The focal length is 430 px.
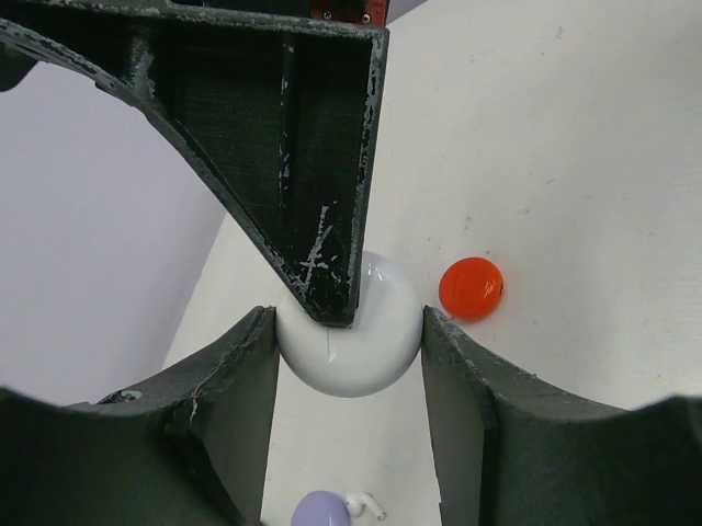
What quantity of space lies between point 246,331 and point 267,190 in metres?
0.040

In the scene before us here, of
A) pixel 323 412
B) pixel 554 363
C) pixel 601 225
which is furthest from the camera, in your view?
pixel 323 412

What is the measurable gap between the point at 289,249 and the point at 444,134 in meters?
0.363

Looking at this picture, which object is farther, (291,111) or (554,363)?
(554,363)

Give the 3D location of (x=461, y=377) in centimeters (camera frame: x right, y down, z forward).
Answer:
(2.4, 2.4, 9.5)

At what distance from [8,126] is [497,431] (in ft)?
2.241

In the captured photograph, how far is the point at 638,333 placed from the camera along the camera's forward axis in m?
0.245

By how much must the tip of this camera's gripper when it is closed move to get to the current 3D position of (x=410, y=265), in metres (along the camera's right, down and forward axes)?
(0.053, -0.019, 0.239)

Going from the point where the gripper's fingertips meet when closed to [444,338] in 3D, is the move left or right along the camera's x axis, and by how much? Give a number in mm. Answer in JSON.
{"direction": "right", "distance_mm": 25}

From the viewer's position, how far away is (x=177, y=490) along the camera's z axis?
67mm

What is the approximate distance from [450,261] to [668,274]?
15.2 cm

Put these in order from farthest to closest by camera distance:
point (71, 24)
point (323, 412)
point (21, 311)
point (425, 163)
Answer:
point (21, 311), point (425, 163), point (323, 412), point (71, 24)

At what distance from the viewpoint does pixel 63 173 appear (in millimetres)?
573

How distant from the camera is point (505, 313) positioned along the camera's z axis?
1.003ft

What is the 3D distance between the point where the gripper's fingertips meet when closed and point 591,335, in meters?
0.186

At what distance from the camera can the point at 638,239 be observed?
0.269 metres

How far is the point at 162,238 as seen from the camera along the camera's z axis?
2.178 feet

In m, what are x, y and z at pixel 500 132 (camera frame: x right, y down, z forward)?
(0.136, -0.124, 0.391)

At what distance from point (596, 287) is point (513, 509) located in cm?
24.3

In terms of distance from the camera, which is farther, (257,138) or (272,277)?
(272,277)

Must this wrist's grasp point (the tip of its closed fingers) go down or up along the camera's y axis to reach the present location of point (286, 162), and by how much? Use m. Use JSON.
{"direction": "up", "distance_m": 0.047}

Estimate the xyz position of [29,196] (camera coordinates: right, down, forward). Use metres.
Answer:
(-0.412, -0.090, 0.543)

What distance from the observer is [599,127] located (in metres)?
0.325

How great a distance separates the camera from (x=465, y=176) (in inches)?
15.49

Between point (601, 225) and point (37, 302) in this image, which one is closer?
point (601, 225)

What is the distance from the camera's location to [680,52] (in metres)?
0.309

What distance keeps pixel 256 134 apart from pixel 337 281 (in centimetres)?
4.7
